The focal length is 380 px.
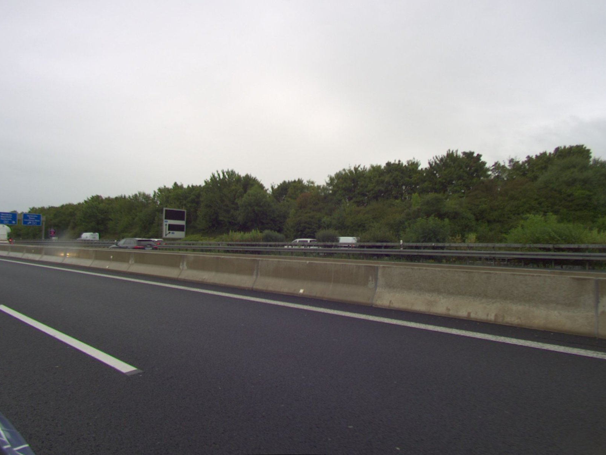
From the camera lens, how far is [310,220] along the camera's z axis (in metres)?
55.7

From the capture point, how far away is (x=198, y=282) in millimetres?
11277

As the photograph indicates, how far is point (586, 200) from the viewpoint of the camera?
38.5m

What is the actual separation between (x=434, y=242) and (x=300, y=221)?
111 feet

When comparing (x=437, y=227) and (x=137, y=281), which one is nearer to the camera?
(x=137, y=281)

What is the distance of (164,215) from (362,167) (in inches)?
1519

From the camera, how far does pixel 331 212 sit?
5800 cm

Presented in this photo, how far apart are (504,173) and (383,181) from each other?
1531cm

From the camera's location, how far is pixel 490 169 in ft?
171

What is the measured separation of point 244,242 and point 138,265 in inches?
780

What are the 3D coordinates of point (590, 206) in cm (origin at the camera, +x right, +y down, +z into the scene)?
(2852, -200, 3856)

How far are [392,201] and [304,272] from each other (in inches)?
1792

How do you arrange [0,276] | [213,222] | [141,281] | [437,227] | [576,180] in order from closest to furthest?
[141,281], [0,276], [437,227], [576,180], [213,222]

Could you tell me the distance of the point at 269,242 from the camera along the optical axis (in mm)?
32935

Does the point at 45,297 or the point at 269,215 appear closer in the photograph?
the point at 45,297

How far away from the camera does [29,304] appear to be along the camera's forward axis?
803 centimetres

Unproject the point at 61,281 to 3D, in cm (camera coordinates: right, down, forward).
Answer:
(-781, 170, 1195)

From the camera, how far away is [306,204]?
6213 centimetres

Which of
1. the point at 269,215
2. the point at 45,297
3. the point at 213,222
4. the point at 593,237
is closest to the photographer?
the point at 45,297

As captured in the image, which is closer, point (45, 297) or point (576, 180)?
point (45, 297)

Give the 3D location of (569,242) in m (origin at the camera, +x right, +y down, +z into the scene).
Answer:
(13.10, 0.74, 19.06)

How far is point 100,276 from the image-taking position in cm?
1349

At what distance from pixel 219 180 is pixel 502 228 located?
161 ft
